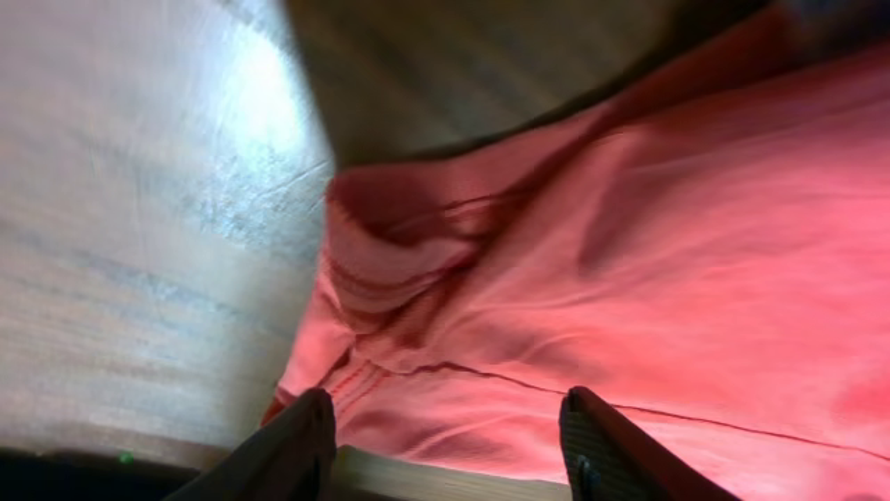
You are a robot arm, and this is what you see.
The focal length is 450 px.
tcp to the orange-red garment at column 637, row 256 along the approach axis, how far
=> approximately 0.022 meters
In the wrist view, how should the gripper be shifted to sit in line with the orange-red garment?
=> right 0.044 meters and up 0.026 meters
